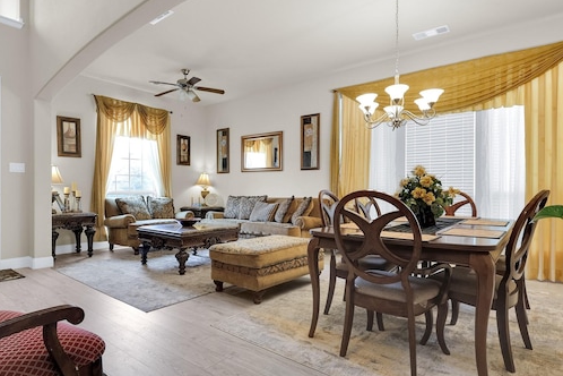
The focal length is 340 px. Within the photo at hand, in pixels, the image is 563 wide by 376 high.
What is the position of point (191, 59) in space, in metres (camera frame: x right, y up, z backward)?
(-1.32, 1.87, -4.85)

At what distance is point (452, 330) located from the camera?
8.39ft

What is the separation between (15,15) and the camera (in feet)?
13.2

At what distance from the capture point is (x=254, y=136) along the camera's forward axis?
6624 millimetres

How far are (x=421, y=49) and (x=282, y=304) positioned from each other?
3.85 m

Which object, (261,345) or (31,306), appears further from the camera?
(31,306)

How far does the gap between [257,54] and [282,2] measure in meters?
1.36

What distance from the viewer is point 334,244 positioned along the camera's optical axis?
7.50 ft

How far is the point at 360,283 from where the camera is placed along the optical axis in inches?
82.8

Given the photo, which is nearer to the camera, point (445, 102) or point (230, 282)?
point (230, 282)

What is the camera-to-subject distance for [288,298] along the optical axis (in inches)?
124

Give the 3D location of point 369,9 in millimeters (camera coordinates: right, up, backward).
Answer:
(902, 1859, -3628)

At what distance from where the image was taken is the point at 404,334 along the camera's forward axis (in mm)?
2417

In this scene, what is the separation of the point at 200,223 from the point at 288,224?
1370 millimetres

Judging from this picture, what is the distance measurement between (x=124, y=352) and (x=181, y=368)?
1.44 ft

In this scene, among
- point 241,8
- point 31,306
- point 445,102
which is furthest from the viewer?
point 445,102

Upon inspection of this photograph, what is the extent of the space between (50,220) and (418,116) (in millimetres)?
5158

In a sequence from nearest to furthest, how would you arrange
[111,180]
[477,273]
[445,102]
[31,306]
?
[477,273] → [31,306] → [445,102] → [111,180]

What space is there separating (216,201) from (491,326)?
5579 mm

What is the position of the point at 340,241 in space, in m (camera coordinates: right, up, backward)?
(0.35, -0.33, -2.08)

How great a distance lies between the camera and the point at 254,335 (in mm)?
2320

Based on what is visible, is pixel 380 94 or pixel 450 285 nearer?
pixel 450 285

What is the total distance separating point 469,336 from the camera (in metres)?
2.43
